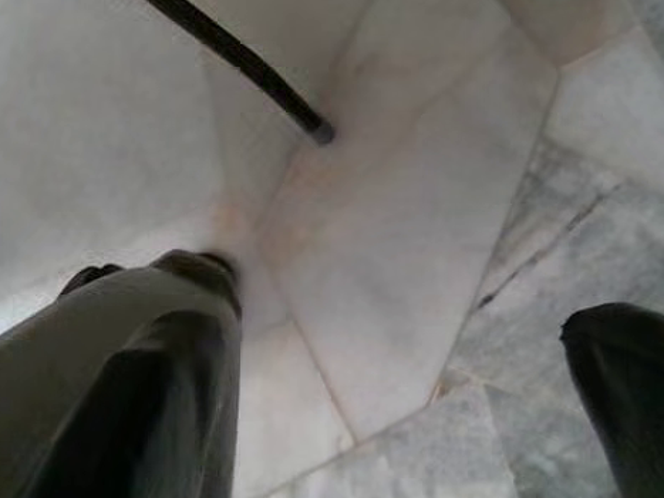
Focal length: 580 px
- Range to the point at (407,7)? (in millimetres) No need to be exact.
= 621
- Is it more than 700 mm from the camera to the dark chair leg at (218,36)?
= no
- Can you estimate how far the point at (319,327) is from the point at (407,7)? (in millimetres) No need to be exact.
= 359
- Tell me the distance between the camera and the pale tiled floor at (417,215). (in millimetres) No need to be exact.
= 629
